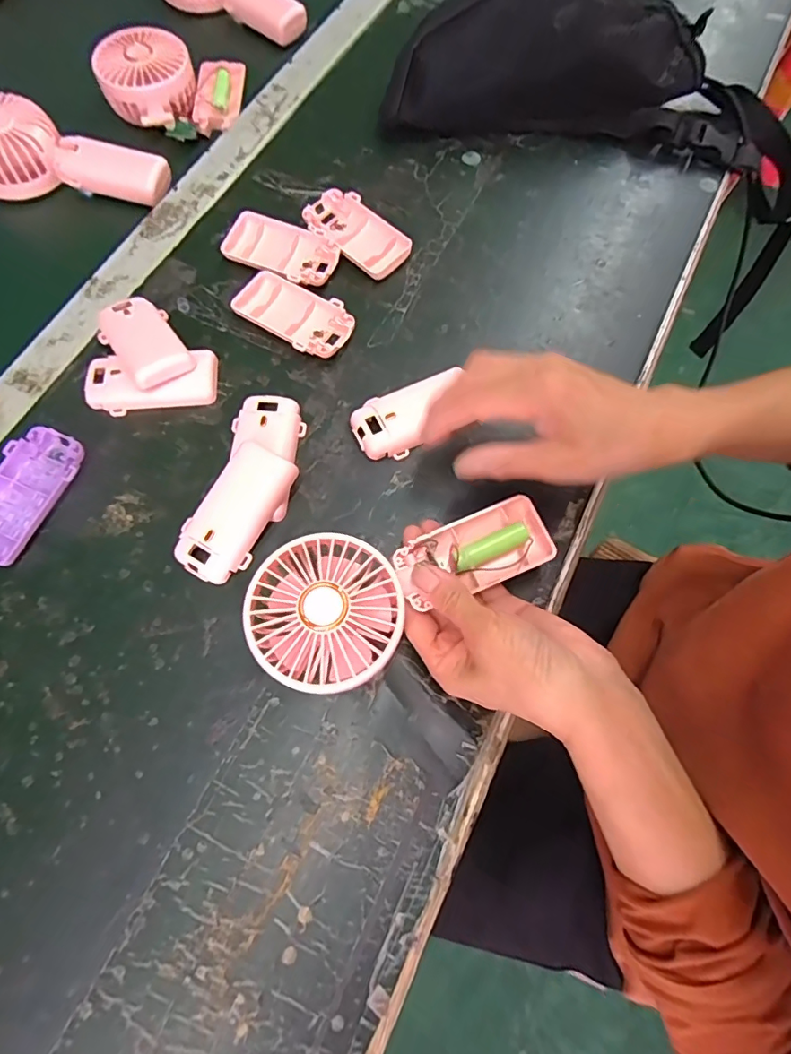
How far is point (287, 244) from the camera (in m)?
0.418
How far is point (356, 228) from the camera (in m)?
0.422
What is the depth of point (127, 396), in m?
0.373
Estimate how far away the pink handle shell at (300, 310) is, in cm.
40.1
